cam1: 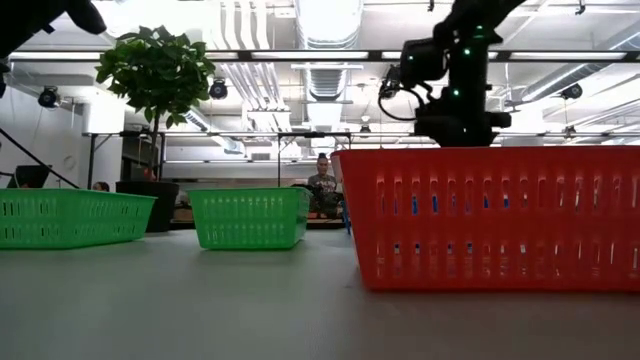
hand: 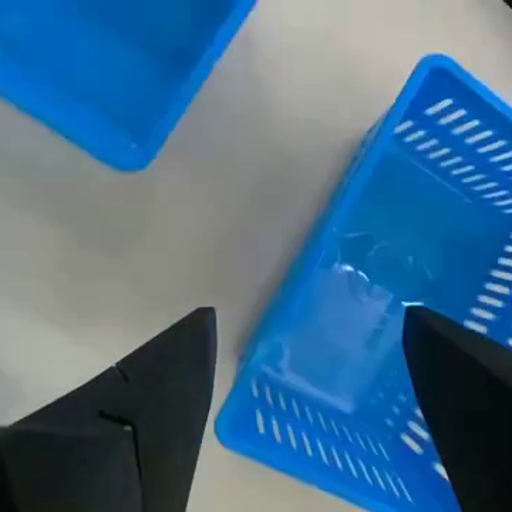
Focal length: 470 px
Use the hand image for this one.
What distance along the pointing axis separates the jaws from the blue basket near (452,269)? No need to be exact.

111 mm.

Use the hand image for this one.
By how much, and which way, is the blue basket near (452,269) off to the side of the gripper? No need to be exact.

72 mm right.

